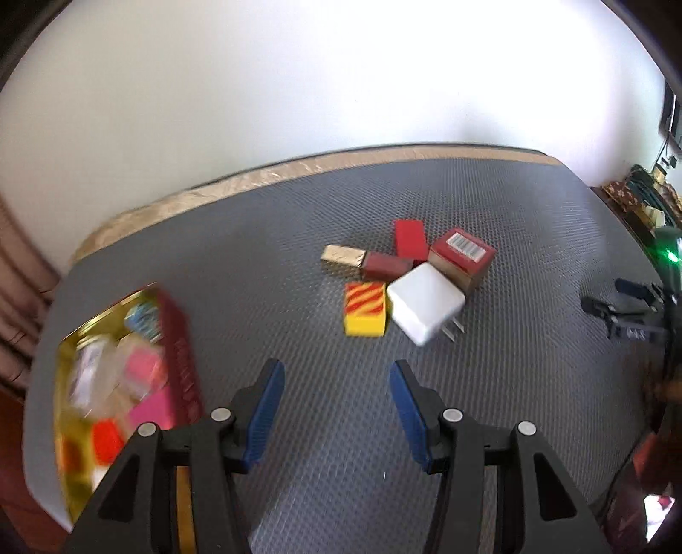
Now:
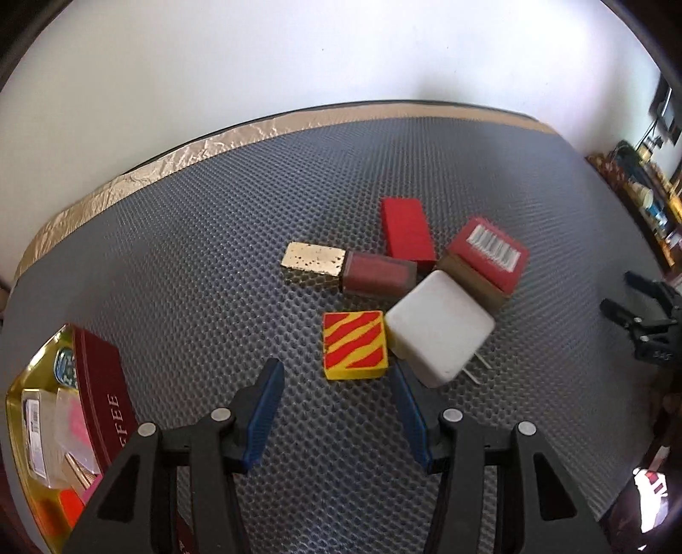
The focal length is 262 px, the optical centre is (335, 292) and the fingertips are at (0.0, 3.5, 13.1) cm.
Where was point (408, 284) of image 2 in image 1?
[406, 272]
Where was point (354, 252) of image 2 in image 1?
[371, 252]
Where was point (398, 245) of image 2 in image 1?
[402, 248]
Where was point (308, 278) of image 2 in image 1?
[339, 266]
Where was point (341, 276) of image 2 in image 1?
[361, 266]
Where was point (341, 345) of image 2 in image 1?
[357, 302]
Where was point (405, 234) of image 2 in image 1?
[407, 241]
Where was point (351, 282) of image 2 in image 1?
[368, 271]
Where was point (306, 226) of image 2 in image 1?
[341, 234]
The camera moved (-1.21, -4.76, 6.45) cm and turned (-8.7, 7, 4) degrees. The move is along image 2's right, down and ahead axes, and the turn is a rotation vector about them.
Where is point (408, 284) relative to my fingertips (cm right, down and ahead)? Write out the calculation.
Same point in image 1: (406, 272)
Lens distortion: small
Without the rotation = (406, 272) rotated by (8.7, -7, -4) degrees = (371, 228)
Shift in y = 228 − 284 = -56 px
Pixels from centre = 228 − 292 = -64 px
Depth = (focal length × move down − pixels from centre × move ahead) ÷ shift = (262 × (-4.76) − (-64) × 6.45) ÷ (-56) = (-1247.12 − (-412.8)) ÷ (-56) = -834.32 ÷ (-56) = 14.9 cm
Right of the camera = (x − centre x) × depth ÷ focal length = (408 − 335) × 14.9 ÷ 262 = 4.2 cm
Down from the camera = (y − centre y) × depth ÷ focal length = (284 − 292) × 14.9 ÷ 262 = -0.5 cm
Offset = (right, down, depth) − fingertips = (4.2, -0.5, 14.9) − (0.0, 3.5, 13.1) = (4.2, -4.0, 1.8) cm
Between the fingers? no
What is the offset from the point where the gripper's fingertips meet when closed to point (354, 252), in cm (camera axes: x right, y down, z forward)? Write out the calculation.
Same point in image 1: (371, 252)
Lens distortion: small
Without the rotation = (371, 252) rotated by (8.7, -7, -4) degrees = (335, 209)
Shift in y = 209 − 252 = -43 px
Pixels from centre = 209 − 292 = -83 px
Depth = (focal length × move down − pixels from centre × move ahead) ÷ shift = (262 × (-4.76) − (-83) × 6.45) ÷ (-43) = (-1247.12 − (-535.35)) ÷ (-43) = -711.77 ÷ (-43) = 16.6 cm
Right of the camera = (x − centre x) × depth ÷ focal length = (354 − 335) × 16.6 ÷ 262 = 1.2 cm
Down from the camera = (y − centre y) × depth ÷ focal length = (252 − 292) × 16.6 ÷ 262 = -2.5 cm
Offset = (right, down, depth) − fingertips = (1.2, -2.5, 16.6) − (0.0, 3.5, 13.1) = (1.2, -6.0, 3.5) cm
Between the fingers? no
